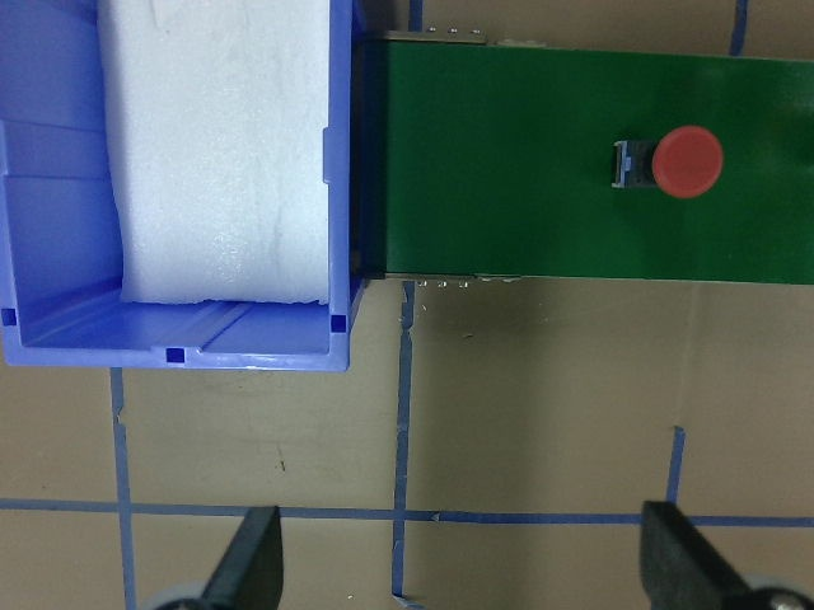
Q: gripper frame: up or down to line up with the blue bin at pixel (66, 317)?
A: up
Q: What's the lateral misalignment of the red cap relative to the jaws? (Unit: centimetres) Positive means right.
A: 14.2
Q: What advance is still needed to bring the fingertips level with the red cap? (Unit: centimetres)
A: 18.6
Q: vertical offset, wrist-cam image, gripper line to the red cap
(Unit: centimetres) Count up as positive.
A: 12.1
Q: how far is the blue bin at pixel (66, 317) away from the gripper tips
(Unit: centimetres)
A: 32.8
